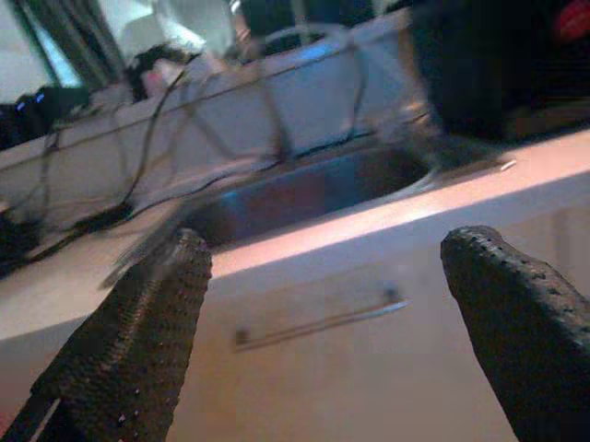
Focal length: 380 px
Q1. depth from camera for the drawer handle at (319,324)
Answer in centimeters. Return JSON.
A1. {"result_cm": 35.4}

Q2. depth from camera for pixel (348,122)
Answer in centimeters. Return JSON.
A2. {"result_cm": 80.4}

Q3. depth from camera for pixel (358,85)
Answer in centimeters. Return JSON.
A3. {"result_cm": 77.4}

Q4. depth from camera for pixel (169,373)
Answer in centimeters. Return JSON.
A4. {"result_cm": 7.5}

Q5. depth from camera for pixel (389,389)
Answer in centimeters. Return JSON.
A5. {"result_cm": 38.4}

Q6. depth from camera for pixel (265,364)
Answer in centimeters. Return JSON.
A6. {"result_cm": 37.2}

